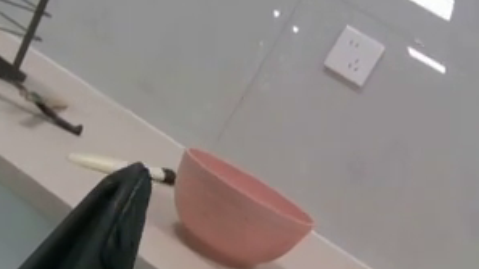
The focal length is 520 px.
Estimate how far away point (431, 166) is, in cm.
92.7
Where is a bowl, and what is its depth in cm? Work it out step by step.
Location: (237, 210)
Endpoints: (174, 183), (289, 249)
Apparent size = √((289 − 174)² + (249 − 183)²) = 133 px
Physical size ≈ 12.1 cm
Distance from the camera = focal length × physical size / apparent size = 520 × 12.1 / 133 = 47.3 cm
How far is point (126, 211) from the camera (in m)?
0.101
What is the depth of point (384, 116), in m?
0.948
